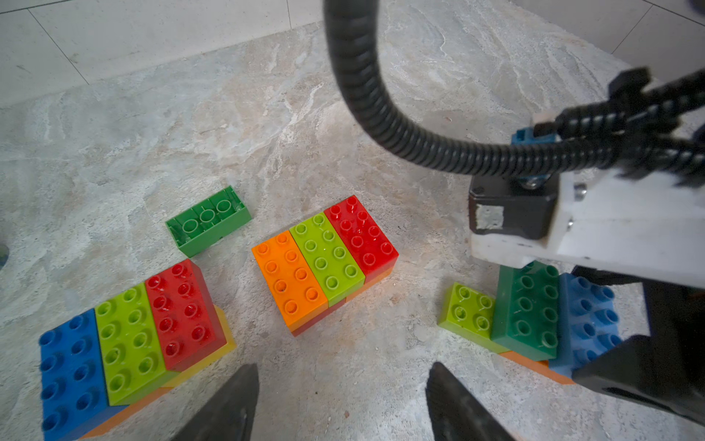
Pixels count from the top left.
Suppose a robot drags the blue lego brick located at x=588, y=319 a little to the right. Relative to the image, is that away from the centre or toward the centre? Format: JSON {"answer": "away from the centre"}
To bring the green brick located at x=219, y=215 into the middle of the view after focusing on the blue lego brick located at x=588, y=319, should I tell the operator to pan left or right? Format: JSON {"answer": "left"}
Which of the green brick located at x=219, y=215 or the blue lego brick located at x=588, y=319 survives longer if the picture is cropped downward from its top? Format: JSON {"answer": "the blue lego brick"}
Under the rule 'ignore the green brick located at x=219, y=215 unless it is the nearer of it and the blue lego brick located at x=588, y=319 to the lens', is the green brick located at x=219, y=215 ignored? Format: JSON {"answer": "yes"}
